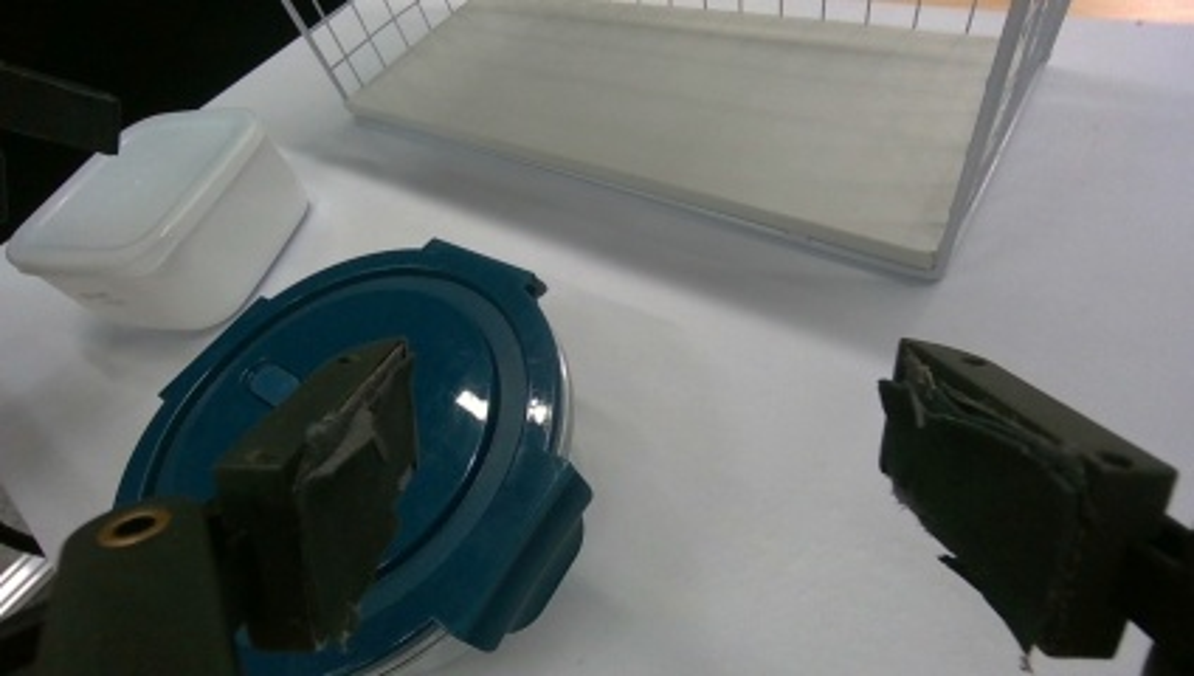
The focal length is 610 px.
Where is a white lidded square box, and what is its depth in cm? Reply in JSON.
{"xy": [161, 212], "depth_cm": 30.0}
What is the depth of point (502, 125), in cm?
36.3
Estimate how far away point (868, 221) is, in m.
0.26
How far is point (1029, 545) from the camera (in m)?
0.07
